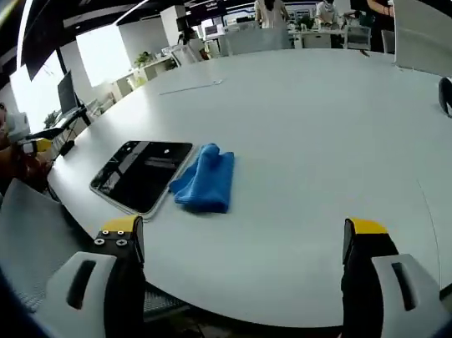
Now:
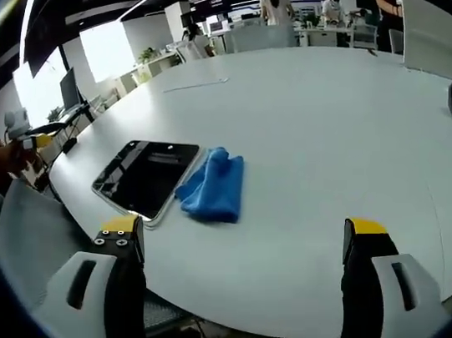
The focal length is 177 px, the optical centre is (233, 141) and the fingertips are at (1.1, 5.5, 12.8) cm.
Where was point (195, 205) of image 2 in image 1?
[188, 197]
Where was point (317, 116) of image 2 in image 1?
[309, 114]
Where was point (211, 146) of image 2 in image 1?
[204, 143]
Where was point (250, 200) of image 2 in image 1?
[241, 193]
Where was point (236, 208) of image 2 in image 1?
[227, 198]
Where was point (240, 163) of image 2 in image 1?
[230, 158]
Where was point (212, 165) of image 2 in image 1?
[204, 160]
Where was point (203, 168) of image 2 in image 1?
[195, 163]
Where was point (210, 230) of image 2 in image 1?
[202, 221]
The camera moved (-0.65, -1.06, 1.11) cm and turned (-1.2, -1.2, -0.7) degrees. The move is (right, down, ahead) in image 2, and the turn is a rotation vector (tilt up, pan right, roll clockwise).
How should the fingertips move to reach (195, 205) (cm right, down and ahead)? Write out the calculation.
Match in image 1: (188, 197)
Lens distortion: too large to triangulate
Estimated depth ≈ 18.6 cm
Right of the camera ≈ -4.3 cm
Down from the camera ≈ 7.2 cm
Offset = (right, down, depth) - fingertips = (-4.3, 7.2, 18.6) - (1.1, 5.5, 12.8) = (-5.4, 1.7, 5.8) cm
Between the fingers? no
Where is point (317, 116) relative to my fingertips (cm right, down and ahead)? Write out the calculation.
Match in image 1: (309, 114)
Lens distortion: small
Corrected for the turn = (309, 114) rotated by (1.2, 1.2, 0.7) degrees = (314, 111)
Disparity in y = 111 - 116 = -5 px, too small to triangulate
Estimated depth ≈ 30.2 cm
Right of the camera ≈ 15.7 cm
Down from the camera ≈ -4.7 cm
Offset = (right, down, depth) - fingertips = (15.7, -4.7, 30.2) - (1.1, 5.5, 12.8) = (14.6, -10.2, 17.4) cm
Between the fingers? no
